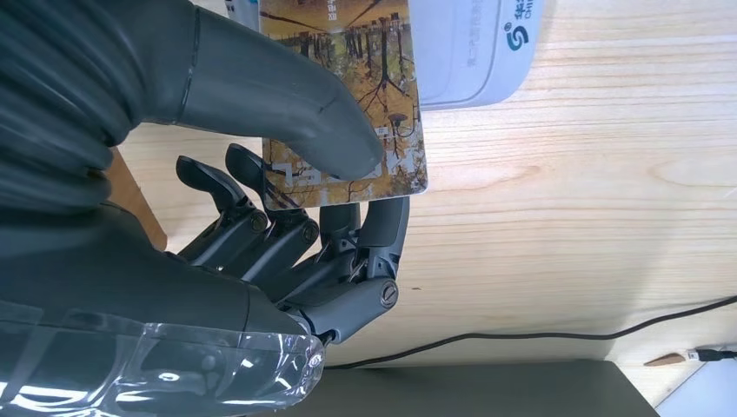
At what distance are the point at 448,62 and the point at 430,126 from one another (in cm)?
4.3

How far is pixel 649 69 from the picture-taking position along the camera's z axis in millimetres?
191

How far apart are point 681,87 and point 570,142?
0.192 feet

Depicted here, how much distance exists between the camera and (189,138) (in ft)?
0.75

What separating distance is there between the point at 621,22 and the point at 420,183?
0.14 m

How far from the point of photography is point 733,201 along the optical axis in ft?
0.81

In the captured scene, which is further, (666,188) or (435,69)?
(666,188)

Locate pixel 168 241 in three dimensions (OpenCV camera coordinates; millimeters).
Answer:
(-157, 23, 293)

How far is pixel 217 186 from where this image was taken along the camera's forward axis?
165 millimetres

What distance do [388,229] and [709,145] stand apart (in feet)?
0.71

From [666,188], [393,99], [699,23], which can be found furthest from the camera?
[666,188]

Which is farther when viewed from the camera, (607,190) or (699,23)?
(607,190)

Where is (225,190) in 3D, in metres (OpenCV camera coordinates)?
(-0.063, -0.010, 0.166)

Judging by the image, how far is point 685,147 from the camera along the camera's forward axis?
0.22 metres

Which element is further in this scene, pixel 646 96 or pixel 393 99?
pixel 646 96

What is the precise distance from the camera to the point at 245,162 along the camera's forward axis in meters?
0.16

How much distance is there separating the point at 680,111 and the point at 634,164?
3.6cm

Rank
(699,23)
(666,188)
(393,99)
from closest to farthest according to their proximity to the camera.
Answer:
(393,99) → (699,23) → (666,188)

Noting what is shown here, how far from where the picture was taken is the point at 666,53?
186mm

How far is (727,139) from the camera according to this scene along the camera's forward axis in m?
0.22

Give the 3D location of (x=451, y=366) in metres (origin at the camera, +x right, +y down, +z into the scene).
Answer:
(0.085, 0.154, 0.376)

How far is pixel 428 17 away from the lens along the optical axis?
164mm
